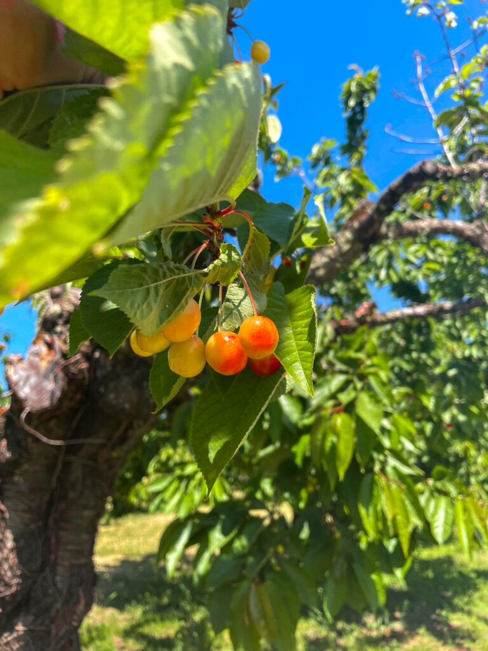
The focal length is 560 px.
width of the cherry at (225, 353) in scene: 2.2 cm
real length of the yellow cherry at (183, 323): 2.0 cm
